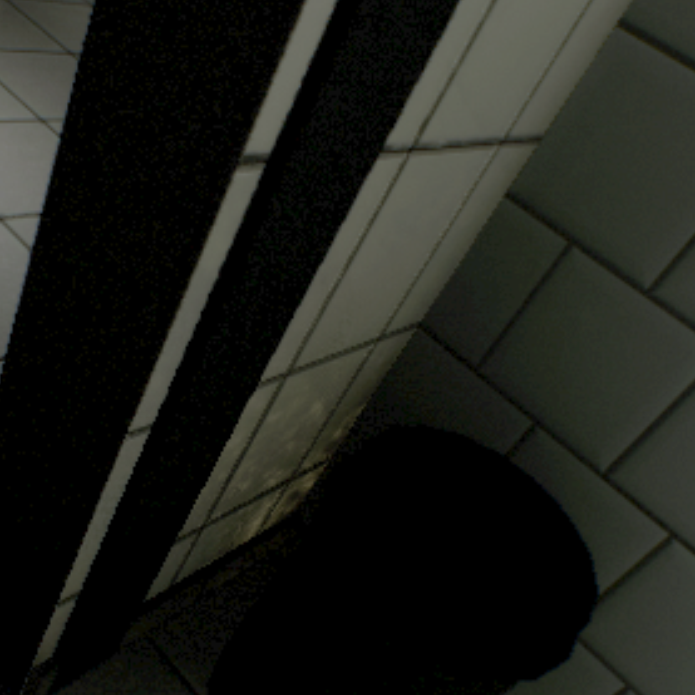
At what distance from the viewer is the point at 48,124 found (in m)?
2.71

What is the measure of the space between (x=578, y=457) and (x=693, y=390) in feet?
0.63

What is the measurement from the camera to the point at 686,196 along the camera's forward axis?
3.77ft

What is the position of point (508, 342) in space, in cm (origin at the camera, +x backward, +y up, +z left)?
(-132, 0, -24)

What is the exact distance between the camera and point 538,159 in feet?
4.07

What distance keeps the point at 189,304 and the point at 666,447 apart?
0.77m

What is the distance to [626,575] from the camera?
129cm

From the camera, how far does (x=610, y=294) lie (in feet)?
4.01

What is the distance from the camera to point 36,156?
2.50 metres

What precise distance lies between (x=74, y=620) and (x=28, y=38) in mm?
2822

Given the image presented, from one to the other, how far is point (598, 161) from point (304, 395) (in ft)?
1.68

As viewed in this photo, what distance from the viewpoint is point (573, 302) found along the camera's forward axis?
1251mm

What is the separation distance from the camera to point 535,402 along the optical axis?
4.30ft

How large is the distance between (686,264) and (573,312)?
0.52 feet

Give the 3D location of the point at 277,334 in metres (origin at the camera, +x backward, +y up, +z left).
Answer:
(-0.93, 0.01, 0.09)

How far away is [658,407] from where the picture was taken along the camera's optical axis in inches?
47.8

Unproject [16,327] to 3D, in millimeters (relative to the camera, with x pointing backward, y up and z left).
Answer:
(-903, 22, 392)
